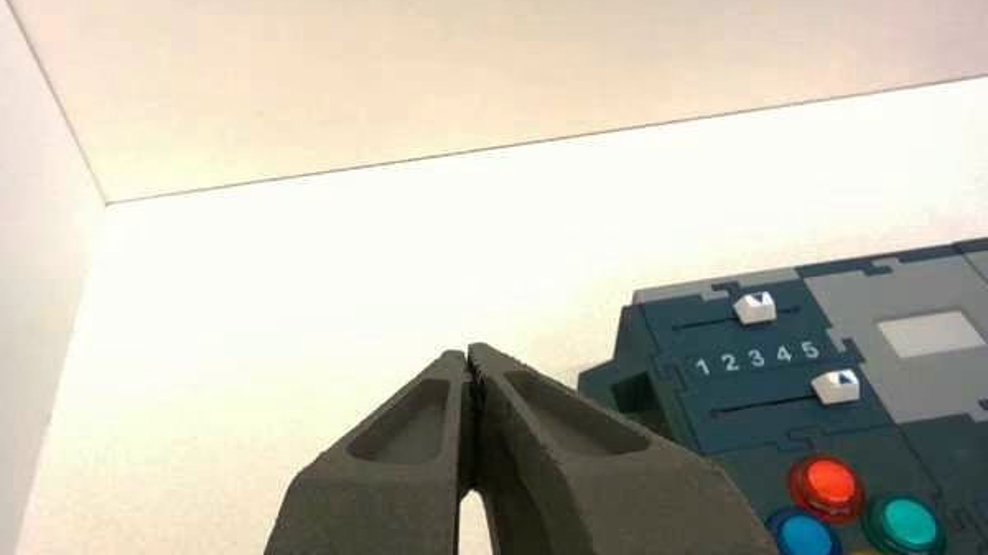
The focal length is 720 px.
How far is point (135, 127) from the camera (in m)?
0.625
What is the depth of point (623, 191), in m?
0.618
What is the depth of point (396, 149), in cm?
67.0
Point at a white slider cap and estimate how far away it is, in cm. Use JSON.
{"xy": [753, 308], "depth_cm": 40.1}
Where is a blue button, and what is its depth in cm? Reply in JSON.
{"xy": [807, 541], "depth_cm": 31.7}
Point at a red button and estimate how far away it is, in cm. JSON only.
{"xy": [825, 489], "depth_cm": 33.2}
